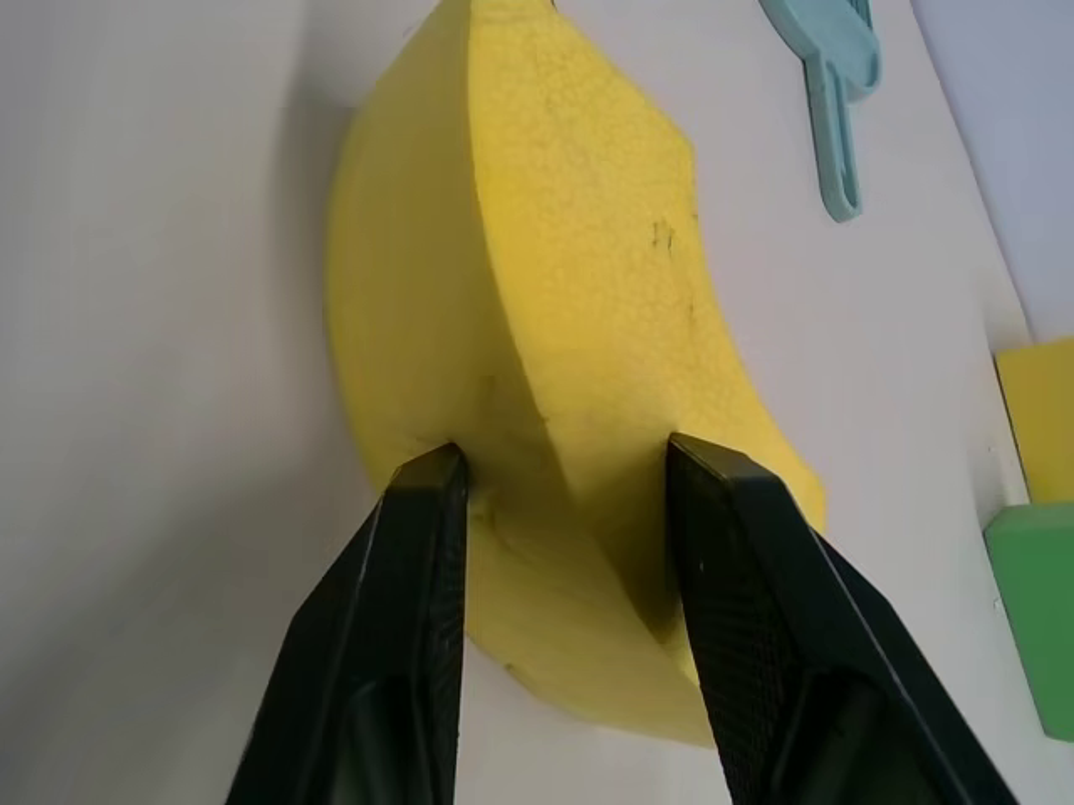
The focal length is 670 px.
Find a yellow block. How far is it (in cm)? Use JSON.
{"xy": [524, 314], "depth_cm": 8.1}
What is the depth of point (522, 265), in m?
0.08
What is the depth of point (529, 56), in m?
0.10
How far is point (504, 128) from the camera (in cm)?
8.8
